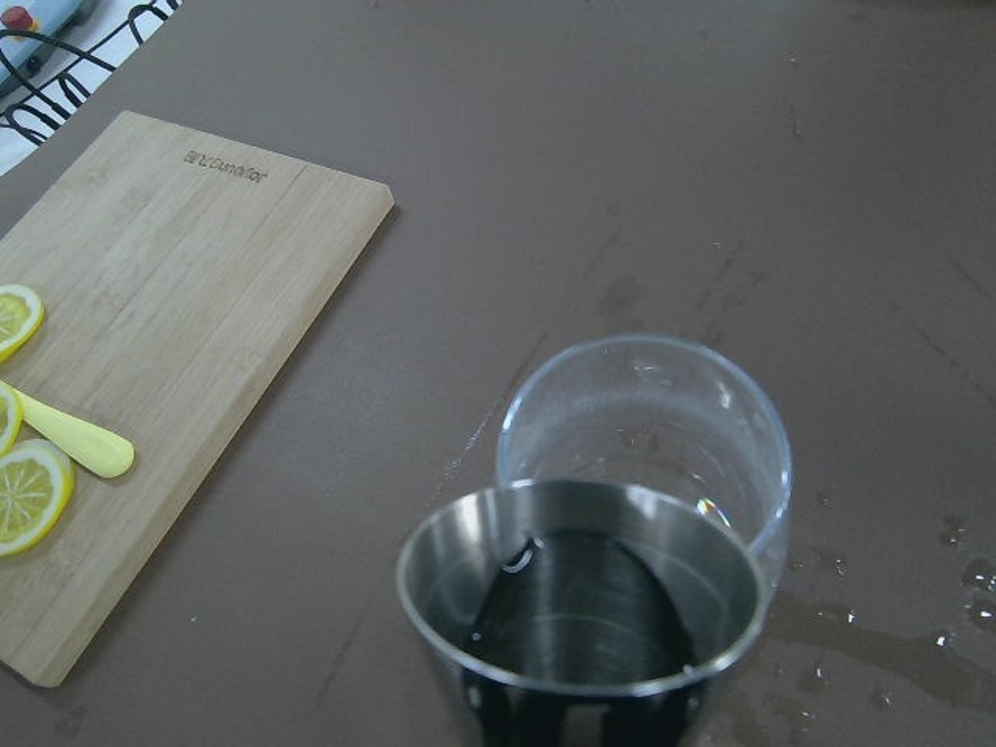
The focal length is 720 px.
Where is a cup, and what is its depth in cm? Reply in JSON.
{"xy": [579, 610], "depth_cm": 20.1}
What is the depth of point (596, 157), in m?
0.466
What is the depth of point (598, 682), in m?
0.197
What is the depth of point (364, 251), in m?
0.456
